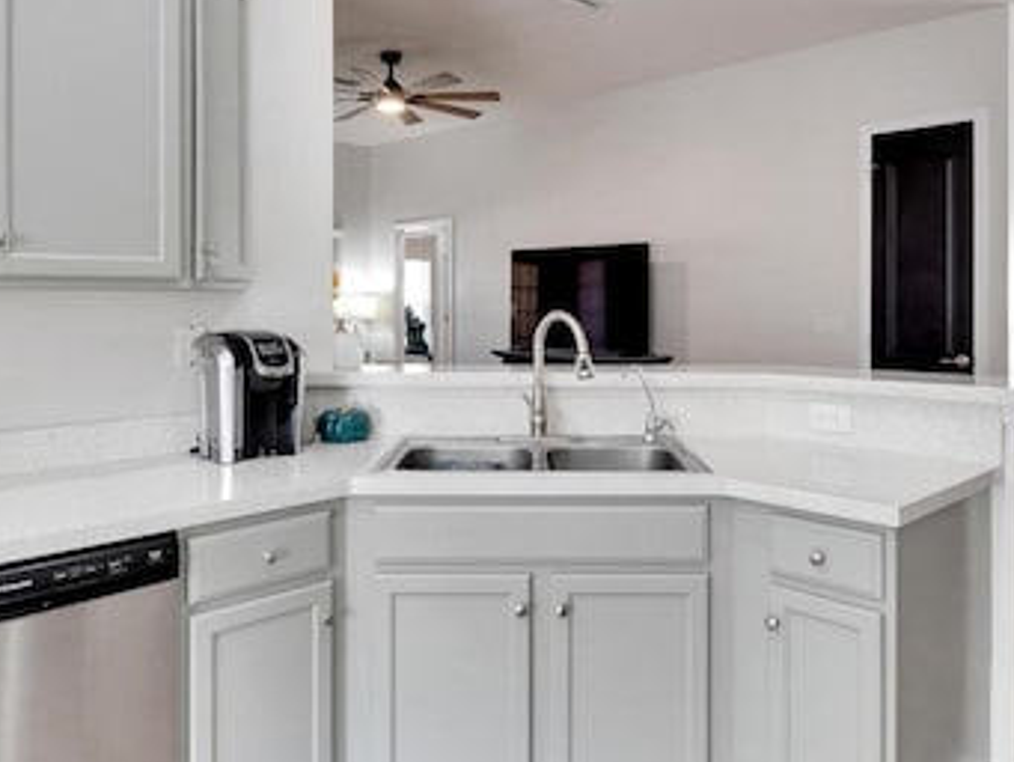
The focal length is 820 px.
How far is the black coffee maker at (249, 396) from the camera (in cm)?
212.9
